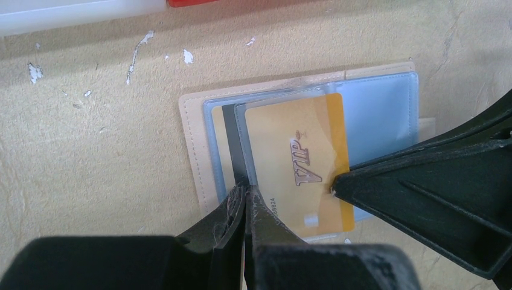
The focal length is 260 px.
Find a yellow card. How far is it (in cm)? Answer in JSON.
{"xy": [296, 128], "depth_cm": 14.8}
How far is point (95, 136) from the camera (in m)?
0.132
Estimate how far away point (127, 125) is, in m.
0.136
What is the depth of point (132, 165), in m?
0.139
